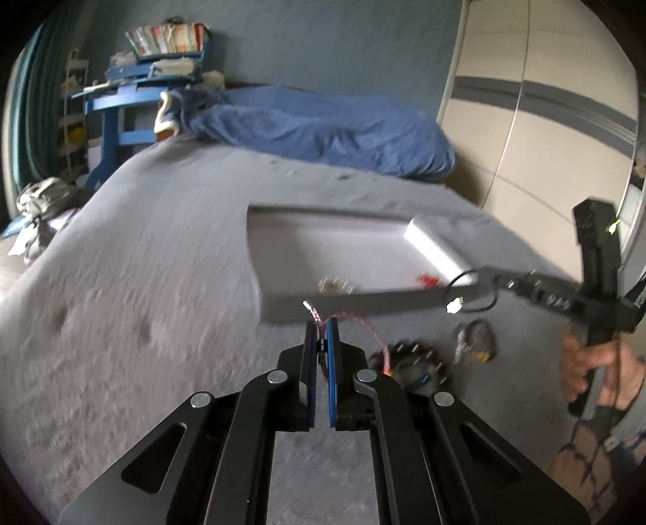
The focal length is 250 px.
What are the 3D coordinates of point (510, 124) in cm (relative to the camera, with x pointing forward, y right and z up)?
(108.3, 123.1, 93.9)

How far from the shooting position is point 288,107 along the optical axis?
1.03 m

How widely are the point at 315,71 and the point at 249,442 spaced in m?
1.97

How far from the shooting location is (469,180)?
5.027 feet

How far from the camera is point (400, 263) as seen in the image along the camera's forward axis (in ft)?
1.17

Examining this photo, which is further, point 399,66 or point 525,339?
point 399,66

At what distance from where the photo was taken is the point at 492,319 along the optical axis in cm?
28.8

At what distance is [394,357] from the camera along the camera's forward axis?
202mm

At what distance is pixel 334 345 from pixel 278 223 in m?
0.29

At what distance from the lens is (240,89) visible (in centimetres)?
104.8

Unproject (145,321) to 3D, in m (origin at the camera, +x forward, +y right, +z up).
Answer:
(0.178, -0.159, -0.049)

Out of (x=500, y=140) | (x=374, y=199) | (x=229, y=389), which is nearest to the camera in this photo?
(x=229, y=389)

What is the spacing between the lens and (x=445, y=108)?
1.68m

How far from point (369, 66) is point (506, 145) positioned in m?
1.14

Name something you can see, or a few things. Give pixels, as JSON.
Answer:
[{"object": "pale wardrobe", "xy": [545, 121]}, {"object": "thin red cord bracelet", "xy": [386, 357]}]

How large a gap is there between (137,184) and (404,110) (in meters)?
1.26

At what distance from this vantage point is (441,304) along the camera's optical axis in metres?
0.28

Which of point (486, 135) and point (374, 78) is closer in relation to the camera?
point (486, 135)
